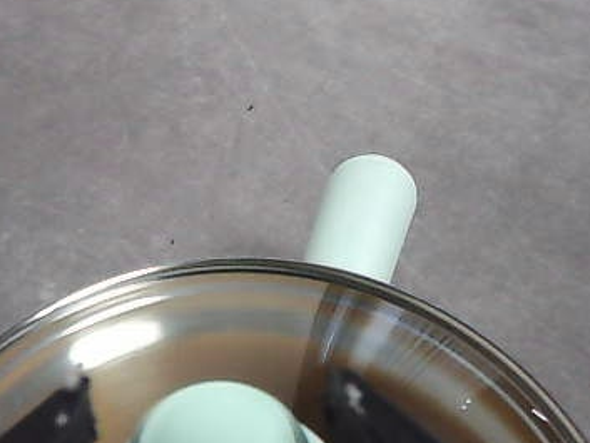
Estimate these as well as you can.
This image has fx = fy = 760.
Need to know the nearer one: pixel (478, 101) or pixel (12, 311).
(A) pixel (12, 311) (B) pixel (478, 101)
A
Need to know the nearer one: pixel (401, 199) or pixel (234, 144).
(A) pixel (234, 144) (B) pixel (401, 199)
B
Need to know the nearer one: pixel (508, 94) or pixel (422, 276).
(A) pixel (422, 276) (B) pixel (508, 94)
A
From the viewpoint of this shot, is pixel (326, 61) under 40 inches away?
(A) Yes (B) No
A
how far apart pixel (478, 101) and pixel (422, 276)
(A) 3 inches (B) 2 inches (C) 6 inches (D) 12 inches
C
If you measured straight from pixel (234, 144) to pixel (12, 311) with a ruler, what would you get?
(A) 7 inches (B) 3 inches (C) 14 inches (D) 31 inches
A
Could you tell me how far apart pixel (508, 94) and pixel (401, 199) really are?
(A) 5 inches (B) 10 inches (C) 20 inches (D) 3 inches
B
